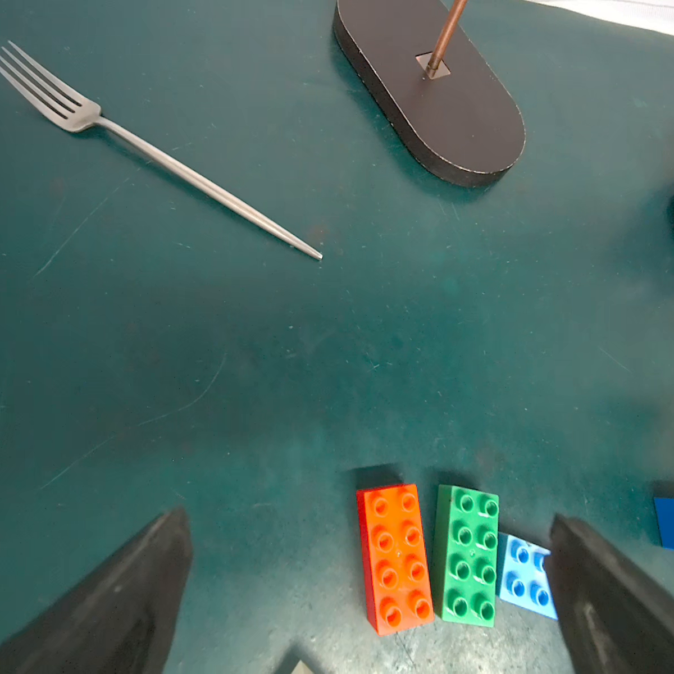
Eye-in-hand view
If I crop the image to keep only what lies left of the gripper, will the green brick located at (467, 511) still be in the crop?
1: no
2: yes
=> 1
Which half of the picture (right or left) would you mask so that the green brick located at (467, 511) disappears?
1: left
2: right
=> 2
